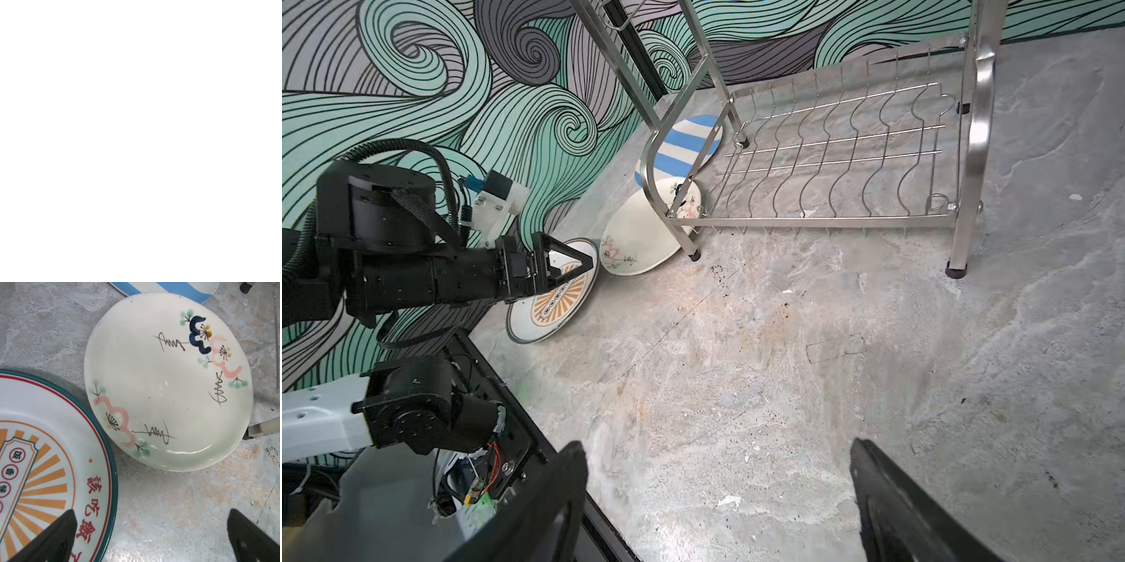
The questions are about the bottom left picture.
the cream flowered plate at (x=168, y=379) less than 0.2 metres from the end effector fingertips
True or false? true
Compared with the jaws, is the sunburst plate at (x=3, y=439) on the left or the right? Pretty sure it's left.
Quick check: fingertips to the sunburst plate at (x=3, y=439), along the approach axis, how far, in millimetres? Close to 66 millimetres.
